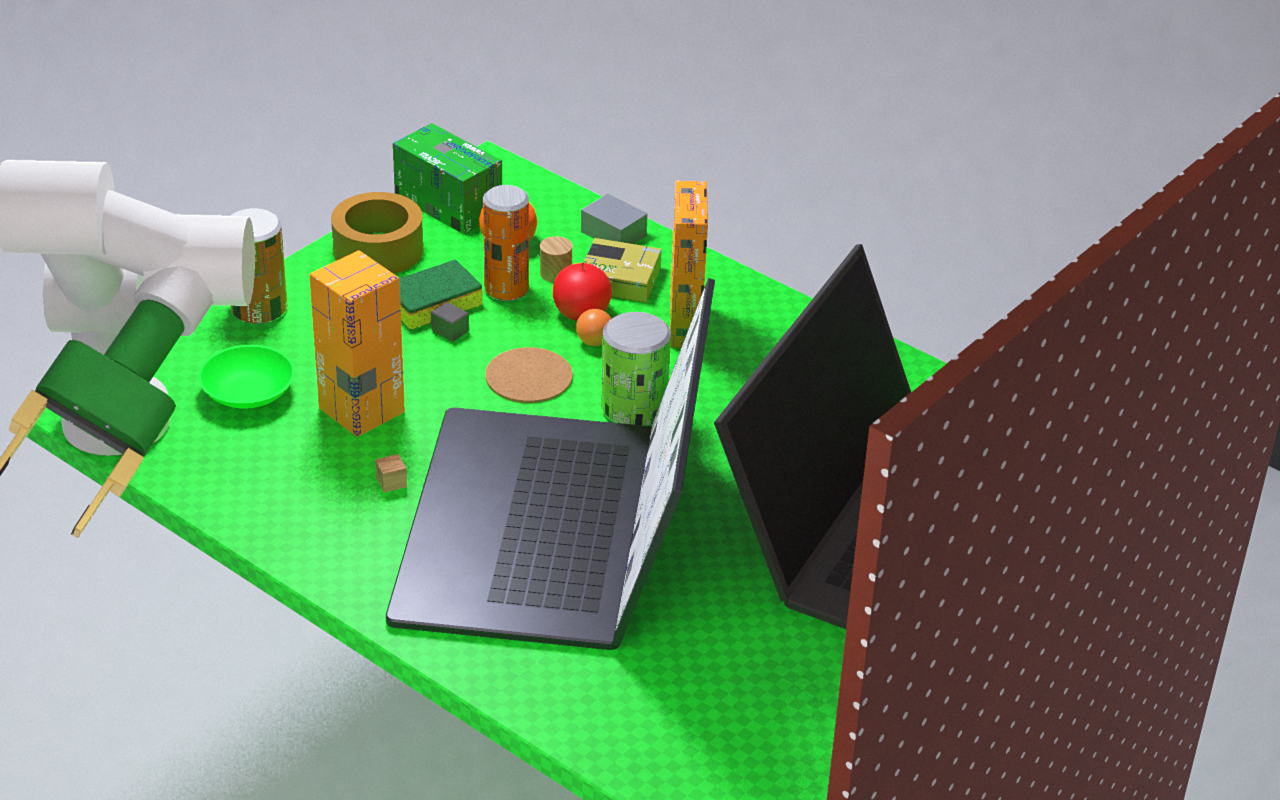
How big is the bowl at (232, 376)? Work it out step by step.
Actual size ≈ 10.4 cm
Edges: (198, 376), (293, 376)
Size in the image = 293 − 198 = 95 px
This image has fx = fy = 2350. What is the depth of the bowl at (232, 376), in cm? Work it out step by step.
Depth = focal length × actual size ÷ size in the image = 2350 × 10.4 ÷ 95 = 257.3 cm
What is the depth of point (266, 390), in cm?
261.8
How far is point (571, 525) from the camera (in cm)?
244.1
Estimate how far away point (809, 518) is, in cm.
240.4
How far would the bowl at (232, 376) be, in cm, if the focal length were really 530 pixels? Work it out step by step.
Depth = focal length × actual size ÷ size in the image = 530 × 10.4 ÷ 95 = 58.0 cm
